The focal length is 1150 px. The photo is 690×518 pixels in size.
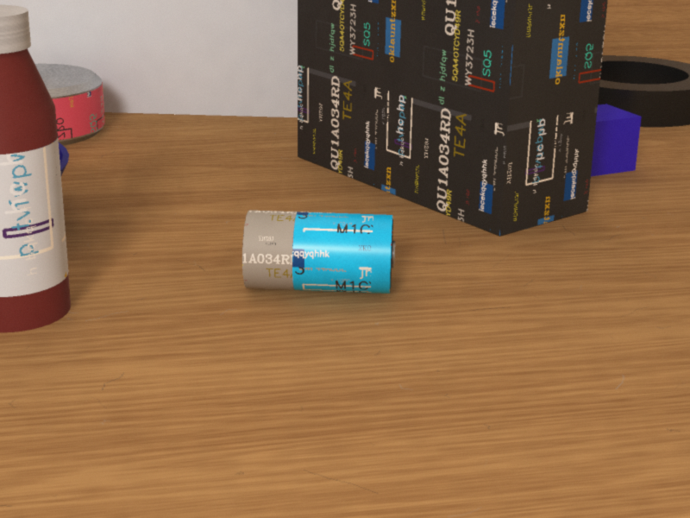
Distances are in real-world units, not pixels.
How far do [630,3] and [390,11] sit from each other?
28.89 inches

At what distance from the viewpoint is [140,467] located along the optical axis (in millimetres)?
354

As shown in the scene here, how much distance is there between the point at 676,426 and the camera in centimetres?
38.3

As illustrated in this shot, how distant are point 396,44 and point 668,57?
463 millimetres

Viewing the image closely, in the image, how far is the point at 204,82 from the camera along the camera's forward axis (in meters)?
0.755

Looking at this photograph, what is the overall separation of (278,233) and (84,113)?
0.266 metres

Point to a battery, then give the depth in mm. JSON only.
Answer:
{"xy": [318, 251], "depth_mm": 467}

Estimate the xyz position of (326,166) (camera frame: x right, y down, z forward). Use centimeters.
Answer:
(-1.1, -5.3, 65.1)

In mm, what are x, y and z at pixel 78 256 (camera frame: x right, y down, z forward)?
(-121, -1, 519)

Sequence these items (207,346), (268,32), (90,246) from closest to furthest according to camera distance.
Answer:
(207,346) → (90,246) → (268,32)

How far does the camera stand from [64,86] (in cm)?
67.9

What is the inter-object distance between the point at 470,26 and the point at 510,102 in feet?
0.136

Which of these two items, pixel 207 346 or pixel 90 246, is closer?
pixel 207 346

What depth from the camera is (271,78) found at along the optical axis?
2.465 feet

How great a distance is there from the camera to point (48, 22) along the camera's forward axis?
746mm

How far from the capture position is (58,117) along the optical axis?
2.220 feet

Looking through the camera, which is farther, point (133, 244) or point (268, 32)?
point (268, 32)

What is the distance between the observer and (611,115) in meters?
0.648
